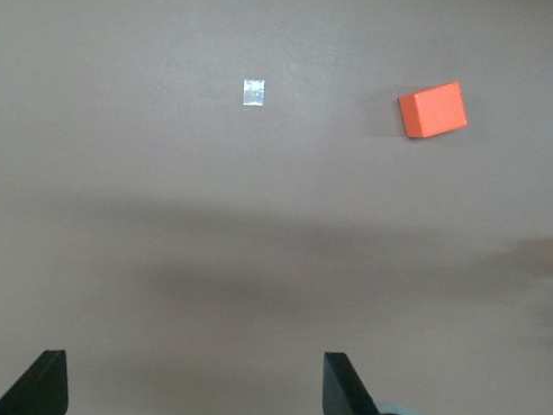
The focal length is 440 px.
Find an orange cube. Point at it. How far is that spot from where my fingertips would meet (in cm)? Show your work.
Where the fingertips would meet: at (196, 362), depth ≈ 16.4 cm
Orange cube: at (434, 110), depth ≈ 47.2 cm
Ahead = object depth - fingertip depth = 47.2 - 16.4 = 30.8 cm
Right of the fingertips ≈ 24.0 cm
Down from the fingertips ≈ -15.6 cm
Distance = √(ahead² + right² + down²) = √(30.8² + 24.0² + (-15.6)²) = 42.0 cm
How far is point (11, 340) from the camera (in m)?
0.578
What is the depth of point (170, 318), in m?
0.566
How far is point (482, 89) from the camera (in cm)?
51.2
